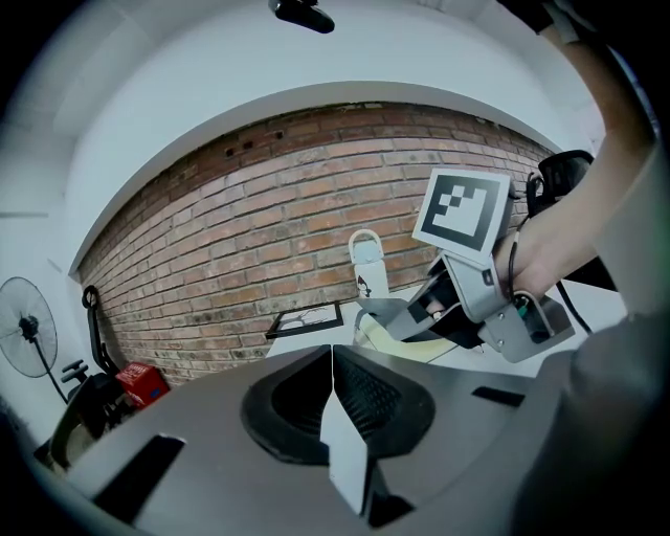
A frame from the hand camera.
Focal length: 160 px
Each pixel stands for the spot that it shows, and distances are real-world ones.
The spot at pixel (353,295) and the spot at pixel (343,204) are 30.1 cm apart.
The camera is separated from the spot at pixel (247,265) by 49.8 cm.
Depth-wise, of the spot at pixel (370,367) and the spot at pixel (270,345), the nearer is the spot at pixel (370,367).
The range from the camera to the spot at pixel (343,204) is 48.4 cm.
The spot at pixel (353,295) sits 52.1 cm from the camera.
